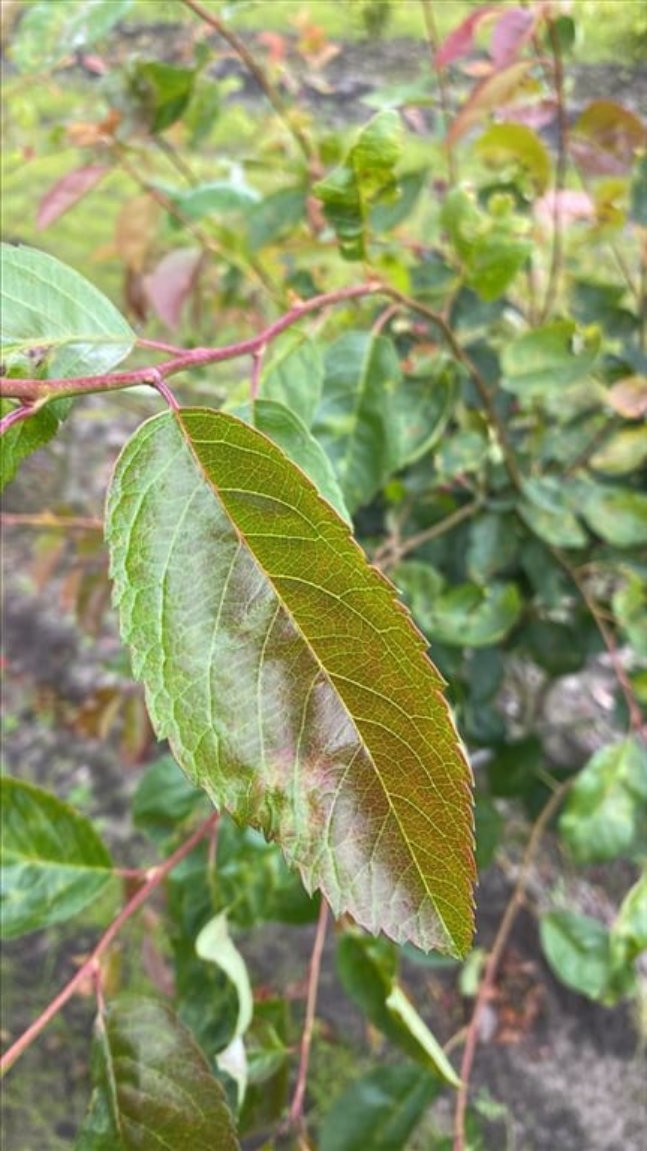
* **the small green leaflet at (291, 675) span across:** 0.030 m
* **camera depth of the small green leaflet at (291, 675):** 0.152 m
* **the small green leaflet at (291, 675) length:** 0.070 m
